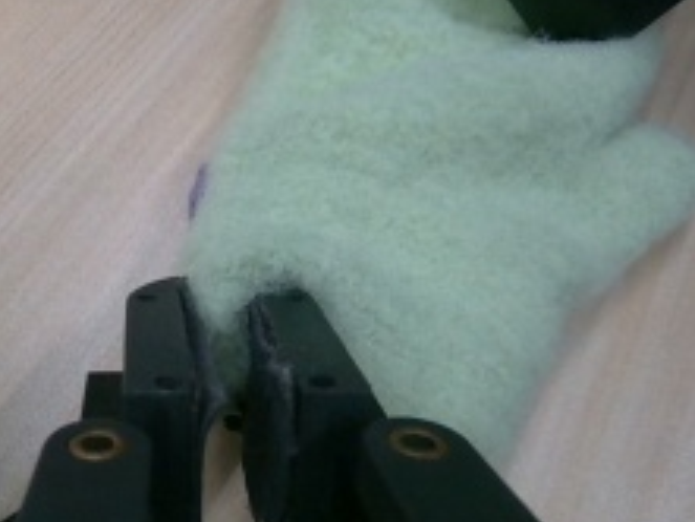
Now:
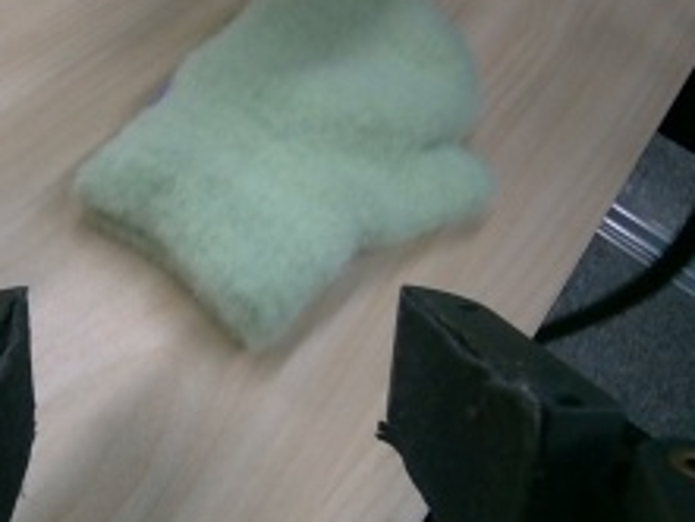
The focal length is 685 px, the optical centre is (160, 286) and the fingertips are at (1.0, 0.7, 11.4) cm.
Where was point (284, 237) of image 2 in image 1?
[455, 331]
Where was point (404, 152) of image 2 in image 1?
[581, 154]
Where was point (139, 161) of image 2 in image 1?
[216, 288]
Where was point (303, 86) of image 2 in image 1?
[412, 100]
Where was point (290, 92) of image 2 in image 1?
[394, 115]
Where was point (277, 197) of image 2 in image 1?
[428, 273]
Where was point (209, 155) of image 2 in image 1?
[304, 241]
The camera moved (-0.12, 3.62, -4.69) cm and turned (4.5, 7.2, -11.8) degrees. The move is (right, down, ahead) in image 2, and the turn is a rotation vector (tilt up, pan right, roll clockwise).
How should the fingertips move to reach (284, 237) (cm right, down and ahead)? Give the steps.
In image 1: (455, 331)
Lens distortion: small
Corrected for the turn = (455, 331) rotated by (-4.5, -7.2, 11.8) degrees = (341, 431)
Shift in y = 431 - 237 = 194 px
Pixels from centre = 431 - 286 = 145 px
Depth = (focal length · move down - pixels from centre · move ahead) / shift = (685 · 3.62 - 145 · (-4.69)) / 194 = (2479.7 - (-680.05)) / 194 = 3159.75 / 194 = 16.3 cm
Right of the camera = (x - centre x) · depth / focal length = (284 - 160) · 16.3 / 685 = 3.0 cm
Down from the camera = (y - centre y) · depth / focal length = (237 - 286) · 16.3 / 685 = -1.2 cm
Offset = (right, down, depth) - fingertips = (3.0, -1.2, 16.3) - (1.0, 0.7, 11.4) = (2.0, -1.9, 4.9) cm
Is that point where the fingertips would close? no
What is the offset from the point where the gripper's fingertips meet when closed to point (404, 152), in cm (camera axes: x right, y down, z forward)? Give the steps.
In image 1: (581, 154)
Lens distortion: small
Corrected for the turn = (581, 154) rotated by (-4.5, -7.2, 11.8) degrees = (479, 289)
Shift in y = 289 - 152 = 137 px
Pixels from centre = 289 - 286 = 3 px
Depth = (focal length · move down - pixels from centre · move ahead) / shift = (685 · 3.62 - 3 · (-4.69)) / 137 = (2479.7 - (-14.07)) / 137 = 2493.77 / 137 = 18.2 cm
Right of the camera = (x - centre x) · depth / focal length = (404 - 160) · 18.2 / 685 = 6.5 cm
Down from the camera = (y - centre y) · depth / focal length = (152 - 286) · 18.2 / 685 = -3.6 cm
Offset = (right, down, depth) - fingertips = (6.5, -3.6, 18.2) - (1.0, 0.7, 11.4) = (5.5, -4.3, 6.8) cm
Is that point where the fingertips would close? no
